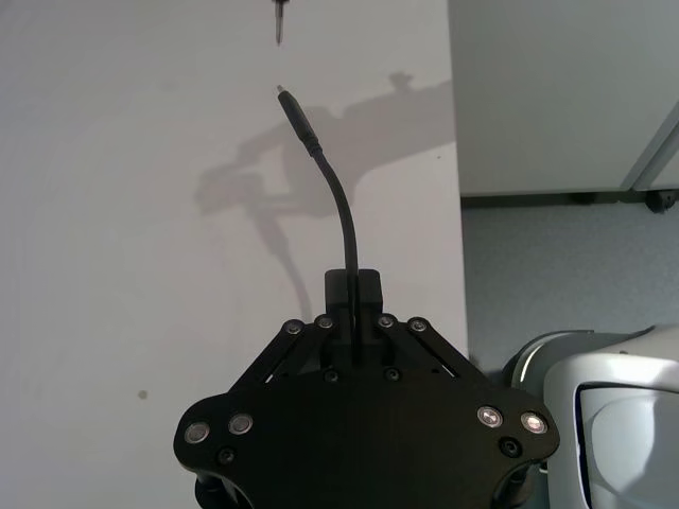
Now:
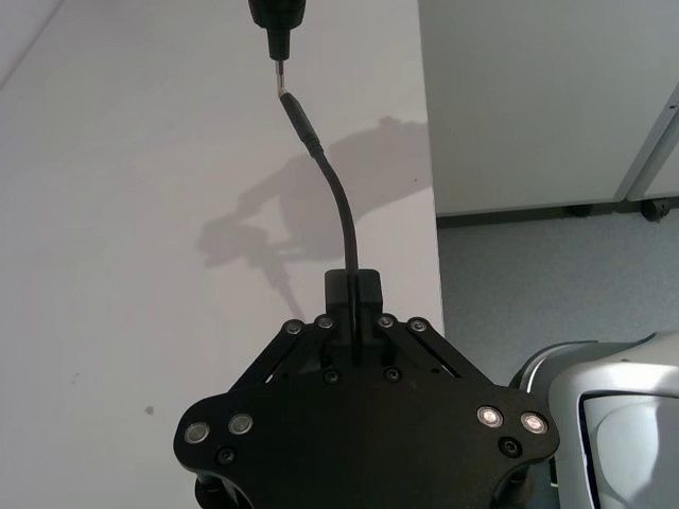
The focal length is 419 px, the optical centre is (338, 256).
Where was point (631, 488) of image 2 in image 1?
[624, 480]
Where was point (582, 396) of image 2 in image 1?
[580, 386]
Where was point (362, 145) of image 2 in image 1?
[375, 108]
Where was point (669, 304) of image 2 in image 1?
[668, 297]
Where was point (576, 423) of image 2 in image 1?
[572, 413]
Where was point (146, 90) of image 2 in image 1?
[138, 40]
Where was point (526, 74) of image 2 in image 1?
[543, 51]
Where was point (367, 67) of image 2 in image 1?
[383, 23]
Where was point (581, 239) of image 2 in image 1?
[584, 227]
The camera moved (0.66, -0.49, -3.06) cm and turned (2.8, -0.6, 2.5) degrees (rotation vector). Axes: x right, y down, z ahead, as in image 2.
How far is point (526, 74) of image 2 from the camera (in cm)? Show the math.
In image 1: (543, 51)
Lens distortion: small
Corrected for the turn = (543, 51) rotated by (-2.8, 0.6, -2.5) degrees = (535, 66)
Parallax in x = 535 - 526 = 9 px, too small to triangulate
Depth by eye ~ 101.3 cm
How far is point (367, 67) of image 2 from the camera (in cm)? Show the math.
In image 1: (383, 23)
Lens distortion: small
Corrected for the turn = (383, 23) rotated by (-2.8, 0.6, -2.5) degrees = (377, 47)
Parallax in y = 47 - 67 = -20 px
Pixels from centre = 47 - 256 = -209 px
Depth = (focal length * move down - pixels from centre * move ahead) / parallax = (419 * (-0.49) - (-209) * (-3.06)) / (-20) = (-205.31 - 639.54) / (-20) = -844.85 / (-20) = 42.2 cm
